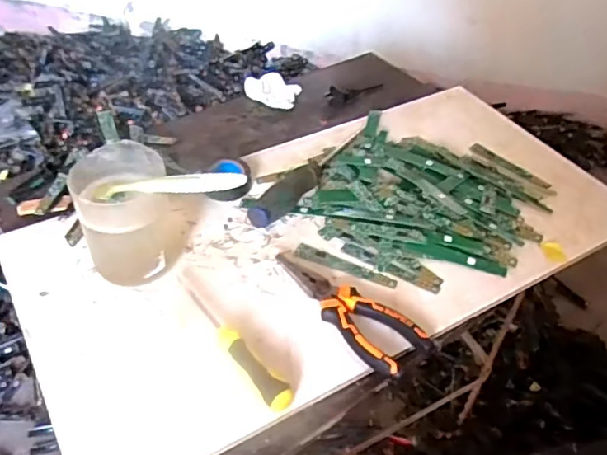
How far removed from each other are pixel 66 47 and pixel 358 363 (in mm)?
1323

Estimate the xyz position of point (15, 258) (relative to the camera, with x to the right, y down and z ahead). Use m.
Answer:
(-0.255, 0.027, 0.517)

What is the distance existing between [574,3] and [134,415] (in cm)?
124.1

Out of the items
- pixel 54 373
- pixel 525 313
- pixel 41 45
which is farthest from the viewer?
pixel 41 45

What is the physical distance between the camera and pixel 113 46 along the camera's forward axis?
147.9 cm

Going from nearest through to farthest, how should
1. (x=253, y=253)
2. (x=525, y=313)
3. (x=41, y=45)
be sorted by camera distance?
(x=253, y=253) → (x=525, y=313) → (x=41, y=45)

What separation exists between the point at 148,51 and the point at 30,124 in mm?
333

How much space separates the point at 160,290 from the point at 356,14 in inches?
40.24

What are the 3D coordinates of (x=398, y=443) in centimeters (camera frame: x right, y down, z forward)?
(14.0, 31.7, 85.6)

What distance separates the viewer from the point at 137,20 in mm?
1495

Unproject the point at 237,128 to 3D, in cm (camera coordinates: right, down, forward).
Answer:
(-7.9, -11.8, 69.7)

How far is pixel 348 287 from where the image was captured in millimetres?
500

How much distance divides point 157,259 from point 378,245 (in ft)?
0.67

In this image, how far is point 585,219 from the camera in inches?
23.59

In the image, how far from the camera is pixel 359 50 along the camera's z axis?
4.506ft

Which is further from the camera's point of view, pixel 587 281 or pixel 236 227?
pixel 587 281

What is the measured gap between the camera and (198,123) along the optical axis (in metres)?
0.70

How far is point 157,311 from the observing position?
19.59 inches

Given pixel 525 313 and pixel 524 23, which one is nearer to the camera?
pixel 525 313

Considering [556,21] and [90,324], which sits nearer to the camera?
[90,324]

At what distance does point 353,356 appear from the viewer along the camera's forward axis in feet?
1.54

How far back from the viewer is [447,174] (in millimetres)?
613

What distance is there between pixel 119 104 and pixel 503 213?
3.352ft
